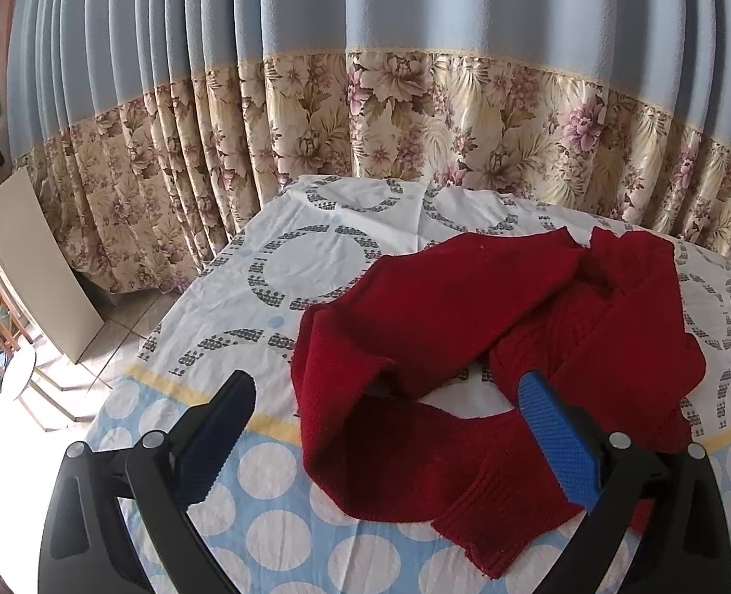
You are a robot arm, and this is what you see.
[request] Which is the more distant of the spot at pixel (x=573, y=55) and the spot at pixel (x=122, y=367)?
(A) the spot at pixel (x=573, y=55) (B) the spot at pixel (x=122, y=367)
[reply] (B) the spot at pixel (x=122, y=367)
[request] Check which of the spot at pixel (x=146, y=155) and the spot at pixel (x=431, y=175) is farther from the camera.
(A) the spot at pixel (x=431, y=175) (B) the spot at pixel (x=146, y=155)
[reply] (B) the spot at pixel (x=146, y=155)
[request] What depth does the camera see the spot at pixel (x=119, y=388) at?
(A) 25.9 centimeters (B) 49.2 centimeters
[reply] (A) 25.9 centimeters
